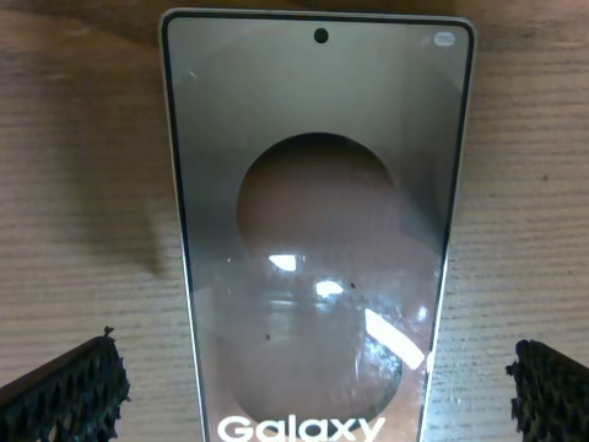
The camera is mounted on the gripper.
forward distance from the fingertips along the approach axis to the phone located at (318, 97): 3.4 centimeters
